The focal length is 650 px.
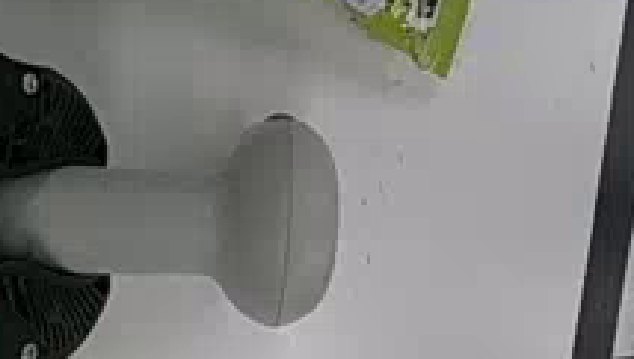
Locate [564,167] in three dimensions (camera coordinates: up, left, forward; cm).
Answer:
(0.7, -16.3, 42.7)

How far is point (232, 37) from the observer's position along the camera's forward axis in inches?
10.36

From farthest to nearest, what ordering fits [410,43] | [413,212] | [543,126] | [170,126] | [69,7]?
[543,126] > [413,212] > [410,43] > [170,126] > [69,7]

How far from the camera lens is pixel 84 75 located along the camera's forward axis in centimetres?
22.6

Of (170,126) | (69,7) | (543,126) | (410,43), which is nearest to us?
(69,7)

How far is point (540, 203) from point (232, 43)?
9.57 inches

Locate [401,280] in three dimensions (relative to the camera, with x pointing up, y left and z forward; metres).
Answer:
(-0.053, -0.044, 0.337)

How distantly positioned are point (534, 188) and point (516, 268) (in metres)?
0.052

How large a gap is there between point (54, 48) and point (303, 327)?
160 millimetres

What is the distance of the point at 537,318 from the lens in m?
0.422

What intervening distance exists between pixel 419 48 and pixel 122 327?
0.174m

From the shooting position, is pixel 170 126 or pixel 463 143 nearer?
pixel 170 126

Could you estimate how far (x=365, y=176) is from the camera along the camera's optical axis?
12.39 inches

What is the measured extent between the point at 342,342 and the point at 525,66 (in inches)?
7.91

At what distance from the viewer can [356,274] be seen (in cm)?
31.5

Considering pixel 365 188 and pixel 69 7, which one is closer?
pixel 69 7

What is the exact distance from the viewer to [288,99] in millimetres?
283

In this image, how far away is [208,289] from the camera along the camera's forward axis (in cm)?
26.4

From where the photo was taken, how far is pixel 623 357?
218.4 centimetres

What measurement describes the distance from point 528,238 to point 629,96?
1.865 m

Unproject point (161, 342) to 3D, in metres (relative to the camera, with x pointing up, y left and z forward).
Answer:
(-0.065, 0.062, 0.251)

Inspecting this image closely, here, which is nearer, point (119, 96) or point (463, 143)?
point (119, 96)

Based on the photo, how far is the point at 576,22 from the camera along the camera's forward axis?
0.422m
